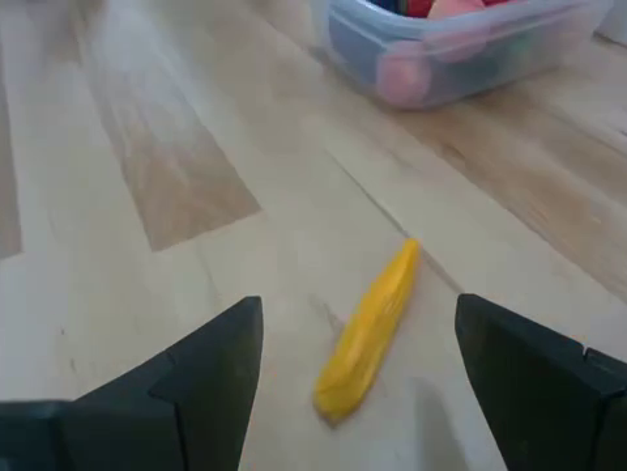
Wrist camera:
Camera distance of the surface at (383, 198)? 18.1 cm.
Give me the depth of the surface at (431, 438). 11.3 cm.
Tell me the distance between the camera and the surface at (3, 169). 20.2 cm.
Which lies at the greater depth: the surface at (306, 236) or the surface at (527, 432)? The surface at (306, 236).
Between the surface at (16, 160) and the surface at (383, 198), what's the distance? 17.7 cm.
What's the z-distance of the surface at (16, 160) from the camera? 20.6 cm.
How much is the distance from the surface at (241, 425) to the surface at (306, 236)? 9.0 cm.
